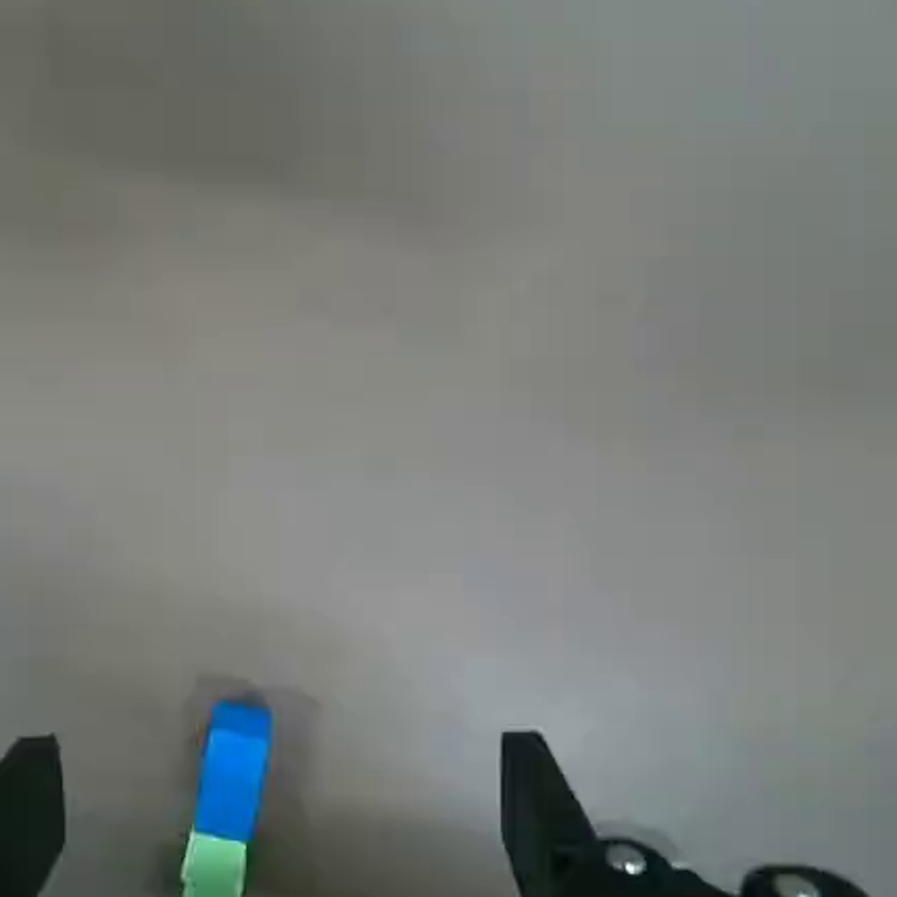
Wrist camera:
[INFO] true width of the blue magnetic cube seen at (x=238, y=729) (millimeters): 19
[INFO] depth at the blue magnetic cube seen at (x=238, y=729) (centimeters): 25.5
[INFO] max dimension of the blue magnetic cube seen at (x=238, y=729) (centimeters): 4.3
